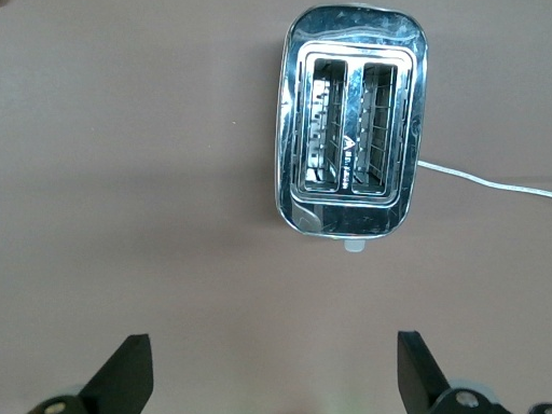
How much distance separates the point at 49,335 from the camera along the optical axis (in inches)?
28.01

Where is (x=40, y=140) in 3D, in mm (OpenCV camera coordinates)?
(-349, -99, 634)

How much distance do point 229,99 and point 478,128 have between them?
1.225 ft

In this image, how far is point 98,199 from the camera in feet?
2.140

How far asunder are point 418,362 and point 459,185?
56.0 cm

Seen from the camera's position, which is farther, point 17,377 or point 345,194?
point 17,377

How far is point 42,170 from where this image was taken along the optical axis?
2.117 feet

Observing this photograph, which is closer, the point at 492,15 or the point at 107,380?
the point at 107,380

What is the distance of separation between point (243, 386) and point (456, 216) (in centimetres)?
45.2

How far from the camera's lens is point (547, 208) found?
626mm

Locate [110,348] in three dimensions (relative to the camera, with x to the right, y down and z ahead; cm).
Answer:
(-27.2, 23.3, 71.3)

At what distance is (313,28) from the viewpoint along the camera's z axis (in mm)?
412

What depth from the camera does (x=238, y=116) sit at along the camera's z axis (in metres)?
0.614

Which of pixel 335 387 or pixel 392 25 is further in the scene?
pixel 335 387

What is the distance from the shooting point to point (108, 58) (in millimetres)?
602

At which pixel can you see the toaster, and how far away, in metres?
[352, 137], 0.436 metres

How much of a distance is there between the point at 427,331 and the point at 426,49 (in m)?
0.468

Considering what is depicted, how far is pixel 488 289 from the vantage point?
2.172 feet
